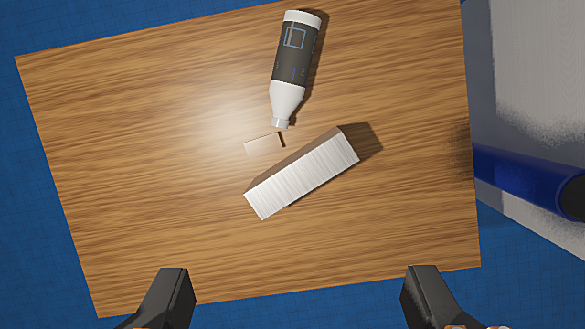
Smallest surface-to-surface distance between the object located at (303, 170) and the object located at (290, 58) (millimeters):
41
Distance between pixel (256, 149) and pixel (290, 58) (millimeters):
158
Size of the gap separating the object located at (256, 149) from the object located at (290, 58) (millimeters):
10
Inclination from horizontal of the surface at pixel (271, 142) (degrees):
0
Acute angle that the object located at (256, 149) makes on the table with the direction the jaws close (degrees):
18
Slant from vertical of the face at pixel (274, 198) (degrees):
90
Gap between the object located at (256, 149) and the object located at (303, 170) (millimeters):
18
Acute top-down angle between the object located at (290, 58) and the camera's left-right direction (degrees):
77
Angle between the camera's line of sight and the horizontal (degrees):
79
